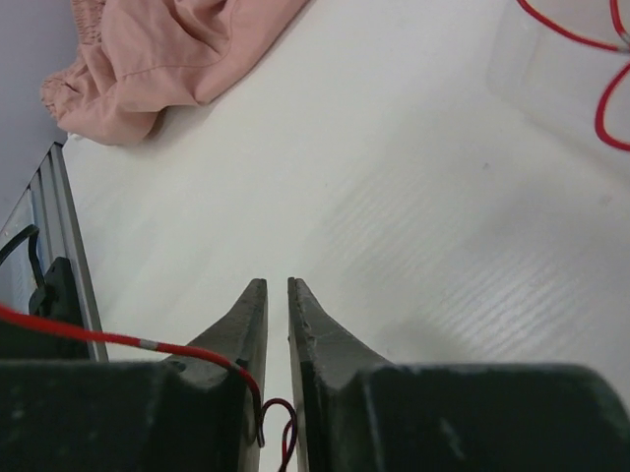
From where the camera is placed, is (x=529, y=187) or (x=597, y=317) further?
(x=529, y=187)

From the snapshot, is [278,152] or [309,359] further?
[278,152]

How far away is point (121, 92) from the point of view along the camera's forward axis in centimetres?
29.8

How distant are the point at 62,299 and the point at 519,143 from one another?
0.37 metres

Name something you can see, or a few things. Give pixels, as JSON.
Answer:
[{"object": "red strand", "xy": [62, 329]}]

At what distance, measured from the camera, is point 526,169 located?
0.564 ft

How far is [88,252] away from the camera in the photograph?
1.257 feet

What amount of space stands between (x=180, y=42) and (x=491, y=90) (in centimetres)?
23.0

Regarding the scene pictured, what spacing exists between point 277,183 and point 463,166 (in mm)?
109

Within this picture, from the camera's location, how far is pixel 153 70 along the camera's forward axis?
30.0 centimetres

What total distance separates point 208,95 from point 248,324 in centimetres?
25.6

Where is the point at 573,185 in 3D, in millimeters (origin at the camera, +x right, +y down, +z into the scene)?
(93, -18, 161)

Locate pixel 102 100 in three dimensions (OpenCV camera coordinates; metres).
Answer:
(-0.170, -0.108, 0.326)

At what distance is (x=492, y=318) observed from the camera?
0.16 metres

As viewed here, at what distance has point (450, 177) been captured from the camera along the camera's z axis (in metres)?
0.19

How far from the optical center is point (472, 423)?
0.03 meters

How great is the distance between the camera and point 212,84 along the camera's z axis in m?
0.31

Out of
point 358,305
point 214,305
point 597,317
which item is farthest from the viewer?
point 214,305
